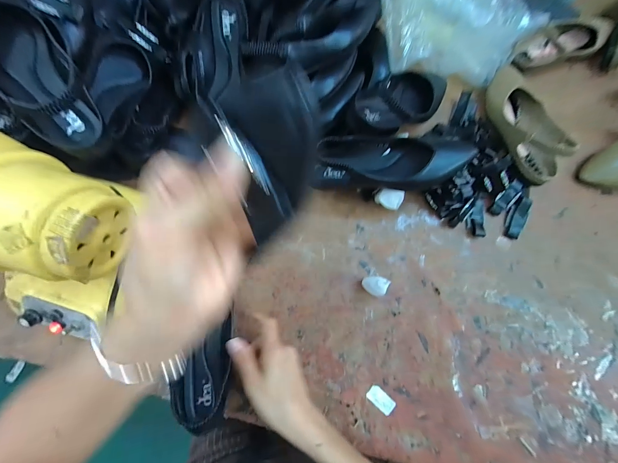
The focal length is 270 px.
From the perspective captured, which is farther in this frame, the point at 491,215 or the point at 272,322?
the point at 491,215

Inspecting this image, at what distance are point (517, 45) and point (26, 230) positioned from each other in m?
0.812

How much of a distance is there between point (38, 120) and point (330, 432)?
1.587 ft

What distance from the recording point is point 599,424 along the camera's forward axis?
1.264ft

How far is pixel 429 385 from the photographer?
15.52 inches

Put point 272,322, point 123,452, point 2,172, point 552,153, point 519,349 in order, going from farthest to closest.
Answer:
point 123,452 → point 552,153 → point 519,349 → point 272,322 → point 2,172

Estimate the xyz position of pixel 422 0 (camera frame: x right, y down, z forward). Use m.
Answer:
(0.163, -0.331, 0.391)

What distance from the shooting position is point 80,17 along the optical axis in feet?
1.095

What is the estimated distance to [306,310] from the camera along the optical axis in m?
0.413

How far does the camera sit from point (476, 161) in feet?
1.410

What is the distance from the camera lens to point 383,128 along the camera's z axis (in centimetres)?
41.2

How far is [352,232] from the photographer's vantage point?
17.58 inches

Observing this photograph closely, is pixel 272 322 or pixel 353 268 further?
pixel 353 268

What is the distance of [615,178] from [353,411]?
2.007 feet

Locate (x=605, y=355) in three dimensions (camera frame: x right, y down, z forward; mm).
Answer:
(448, 188, 413)

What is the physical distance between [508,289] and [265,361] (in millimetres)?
386

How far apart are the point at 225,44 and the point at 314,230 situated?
31.6cm

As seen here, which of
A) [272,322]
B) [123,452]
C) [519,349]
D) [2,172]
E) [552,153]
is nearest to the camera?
[2,172]

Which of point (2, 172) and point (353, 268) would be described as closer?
point (2, 172)

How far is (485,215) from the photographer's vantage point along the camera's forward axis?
0.461 meters

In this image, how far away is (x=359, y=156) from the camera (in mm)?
428

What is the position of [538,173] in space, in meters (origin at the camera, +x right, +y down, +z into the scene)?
(0.387, -0.099, 0.461)

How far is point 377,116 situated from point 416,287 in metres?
0.270
